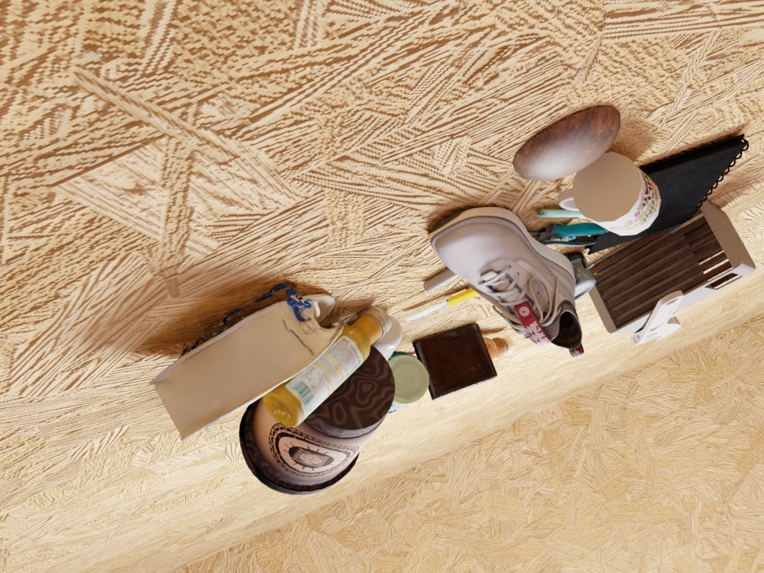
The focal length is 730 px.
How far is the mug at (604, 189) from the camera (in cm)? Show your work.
Edge pixels: (575, 173), (657, 216)
Physical size ~ 10.2 cm
Size in the image = sqrt((657 - 575)**2 + (216 - 173)**2) = 93 px
Depth = focal length * physical size / size in the image = 730 * 10.2 / 93 = 80.1 cm
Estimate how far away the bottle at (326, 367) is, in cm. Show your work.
Edge pixels: (273, 418), (389, 317)
Physical size ~ 18.2 cm
Size in the image = sqrt((389 - 273)**2 + (418 - 317)**2) = 154 px
Depth = focal length * physical size / size in the image = 730 * 18.2 / 154 = 86.3 cm
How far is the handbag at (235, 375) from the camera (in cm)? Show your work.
Edge pixels: (162, 403), (334, 301)
Physical size ~ 22.0 cm
Size in the image = sqrt((334 - 162)**2 + (403 - 301)**2) = 200 px
Depth = focal length * physical size / size in the image = 730 * 22.0 / 200 = 80.3 cm
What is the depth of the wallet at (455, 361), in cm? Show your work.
Edge pixels: (418, 359), (483, 336)
Physical size ~ 11.1 cm
Size in the image = sqrt((483 - 418)**2 + (359 - 336)**2) = 69 px
Depth = focal length * physical size / size in the image = 730 * 11.1 / 69 = 117.4 cm
